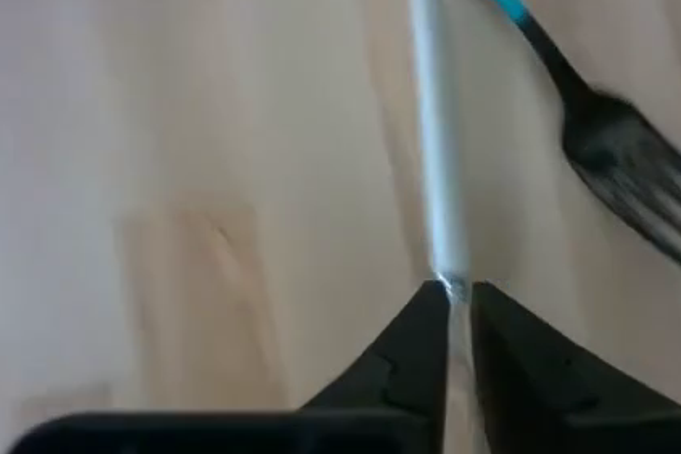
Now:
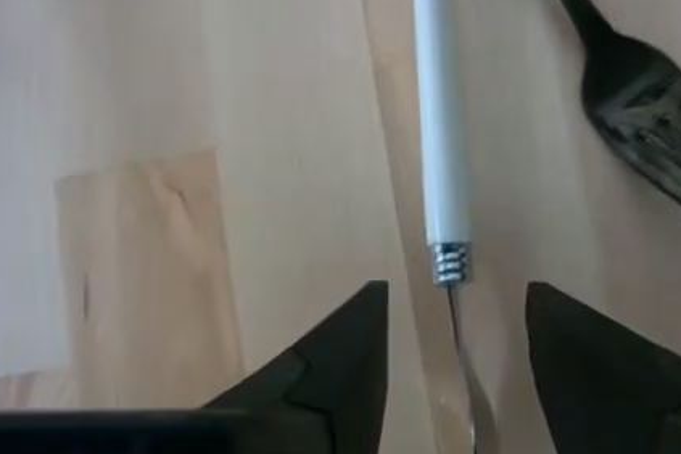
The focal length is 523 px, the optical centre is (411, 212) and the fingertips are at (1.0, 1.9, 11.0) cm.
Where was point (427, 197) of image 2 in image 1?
[431, 233]
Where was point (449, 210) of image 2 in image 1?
[453, 249]
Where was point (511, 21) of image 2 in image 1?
[499, 71]
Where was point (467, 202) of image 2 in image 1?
[467, 242]
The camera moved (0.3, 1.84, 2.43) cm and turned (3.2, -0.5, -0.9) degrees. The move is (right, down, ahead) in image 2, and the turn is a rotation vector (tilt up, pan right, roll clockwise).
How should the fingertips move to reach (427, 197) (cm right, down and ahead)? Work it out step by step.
Match in image 1: (431, 233)
Lens distortion: small
With the camera's turn undone = (431, 233) rotated by (-3.2, 0.5, 0.9) degrees = (435, 263)
Parallax in y = 263 - 197 = 66 px
Pixels from centre = 263 - 212 = 51 px
Depth = (focal length · move down - pixels from centre · move ahead) / parallax = (523 · 1.84 - 51 · 2.43) / 66 = (962.32 - 123.93) / 66 = 838.39 / 66 = 12.7 cm
Right of the camera = (x - centre x) · depth / focal length = (427 - 411) · 12.7 / 523 = 0.4 cm
Down from the camera = (y - centre y) · depth / focal length = (197 - 212) · 12.7 / 523 = -0.4 cm
From the fingertips = (right, down, depth) - fingertips = (0.4, -0.4, 12.7) - (1.0, 1.9, 11.0) = (-0.6, -2.3, 1.7) cm
If I closed now, would that point be between the fingertips? no
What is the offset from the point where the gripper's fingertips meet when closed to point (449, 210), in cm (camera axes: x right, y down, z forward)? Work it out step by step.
Match in image 1: (453, 249)
Lens distortion: small
With the camera's turn undone = (453, 249) rotated by (-3.2, 0.5, 0.9) degrees = (457, 279)
Parallax in y = 279 - 210 = 69 px
Pixels from centre = 279 - 212 = 67 px
Depth = (focal length · move down - pixels from centre · move ahead) / parallax = (523 · 1.84 - 67 · 2.43) / 69 = (962.32 - 162.81) / 69 = 799.51 / 69 = 11.6 cm
Right of the camera = (x - centre x) · depth / focal length = (449 - 411) · 11.6 / 523 = 0.8 cm
Down from the camera = (y - centre y) · depth / focal length = (210 - 212) · 11.6 / 523 = 0.0 cm
From the fingertips = (right, down, depth) - fingertips = (0.8, 0.0, 11.6) - (1.0, 1.9, 11.0) = (-0.2, -1.9, 0.6) cm
If I closed now, would that point be between the fingertips? maybe
